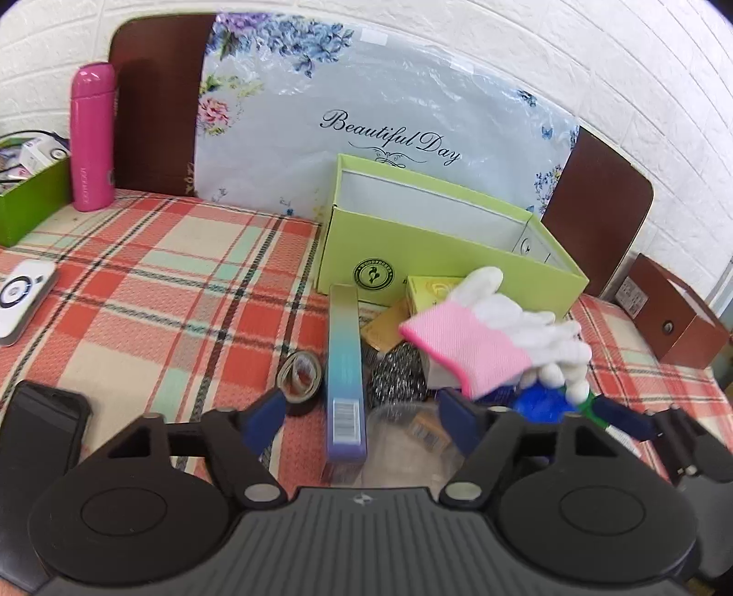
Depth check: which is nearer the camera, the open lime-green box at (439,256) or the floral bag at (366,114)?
The open lime-green box
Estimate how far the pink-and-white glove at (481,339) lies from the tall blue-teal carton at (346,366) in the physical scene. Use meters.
0.087m
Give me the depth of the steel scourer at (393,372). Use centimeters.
22.0cm
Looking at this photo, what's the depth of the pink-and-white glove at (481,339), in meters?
0.207m
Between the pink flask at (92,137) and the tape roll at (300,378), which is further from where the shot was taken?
The pink flask
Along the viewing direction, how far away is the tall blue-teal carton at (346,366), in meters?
0.210m
